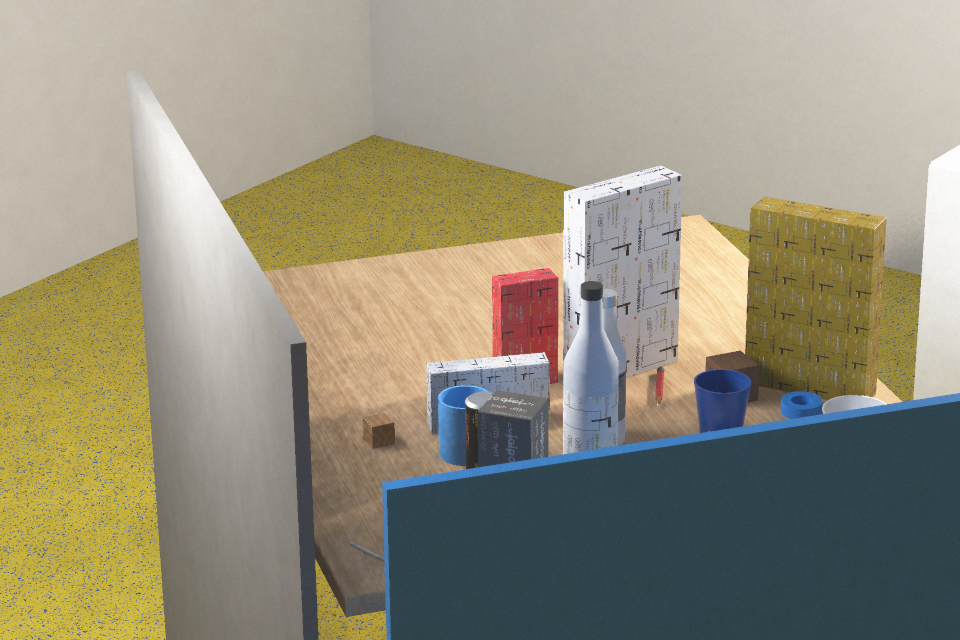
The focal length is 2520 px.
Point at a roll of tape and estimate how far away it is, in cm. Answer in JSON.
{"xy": [801, 404], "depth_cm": 375.6}
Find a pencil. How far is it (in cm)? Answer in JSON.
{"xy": [659, 385], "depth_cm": 380.7}
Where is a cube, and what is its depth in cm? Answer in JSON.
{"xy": [378, 430], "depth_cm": 363.8}
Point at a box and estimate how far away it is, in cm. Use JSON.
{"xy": [628, 260], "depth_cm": 377.5}
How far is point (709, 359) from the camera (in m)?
3.776
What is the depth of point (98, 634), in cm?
457.5
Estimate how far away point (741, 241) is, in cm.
625.6
